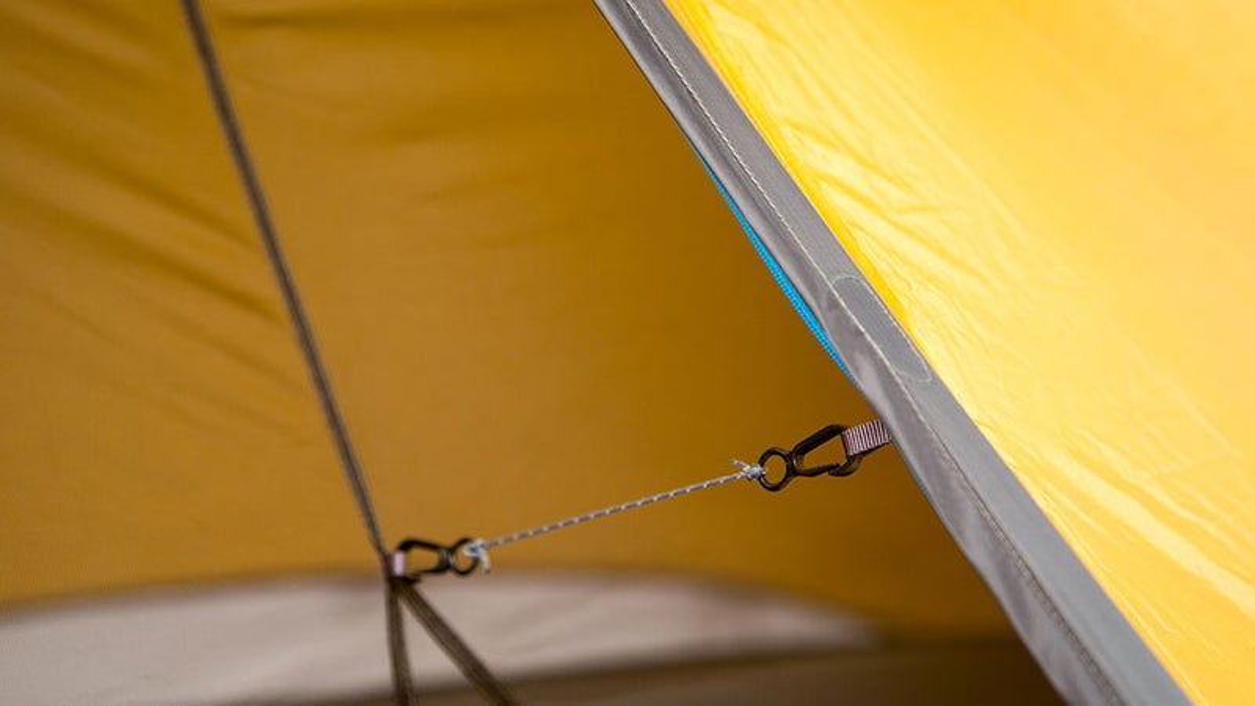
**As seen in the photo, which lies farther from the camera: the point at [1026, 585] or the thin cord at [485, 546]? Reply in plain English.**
The thin cord at [485, 546] is deeper.

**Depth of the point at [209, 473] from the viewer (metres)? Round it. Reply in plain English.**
Around 0.88 m.

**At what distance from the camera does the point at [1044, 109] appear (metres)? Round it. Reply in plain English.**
Roughly 0.61 m from the viewpoint.

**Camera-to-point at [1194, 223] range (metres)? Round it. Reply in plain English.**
Roughly 0.60 m.

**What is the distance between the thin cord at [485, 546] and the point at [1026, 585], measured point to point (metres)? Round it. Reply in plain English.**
Roughly 0.32 m.

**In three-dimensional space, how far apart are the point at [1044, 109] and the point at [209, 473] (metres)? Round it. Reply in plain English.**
I'd say 0.42 m.

